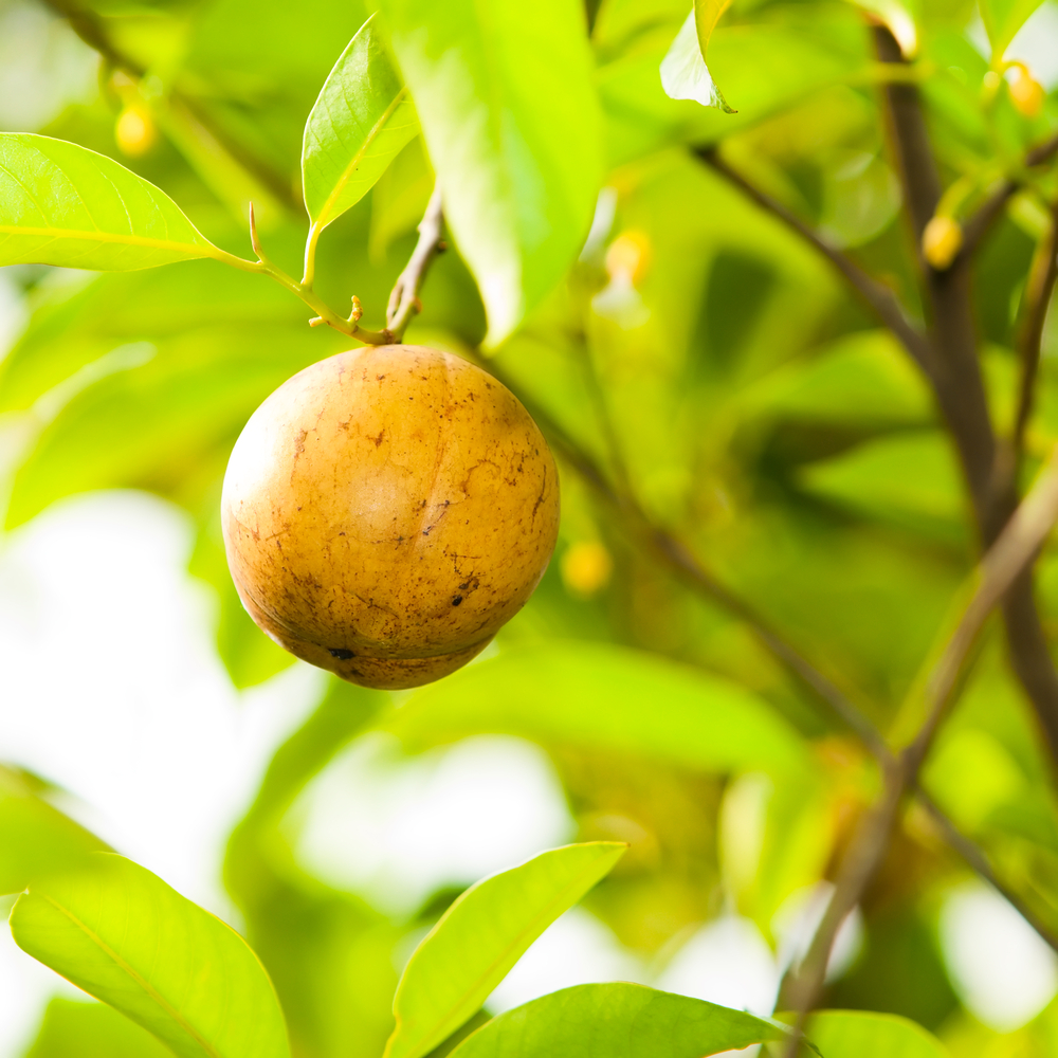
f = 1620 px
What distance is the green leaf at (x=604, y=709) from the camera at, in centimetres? 44.2 cm
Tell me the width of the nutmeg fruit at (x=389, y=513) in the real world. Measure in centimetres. 6.0 cm
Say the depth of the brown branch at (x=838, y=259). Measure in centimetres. 40.2 cm
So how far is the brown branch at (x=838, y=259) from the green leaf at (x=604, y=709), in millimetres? 135 mm
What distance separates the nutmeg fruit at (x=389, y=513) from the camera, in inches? 11.2 in
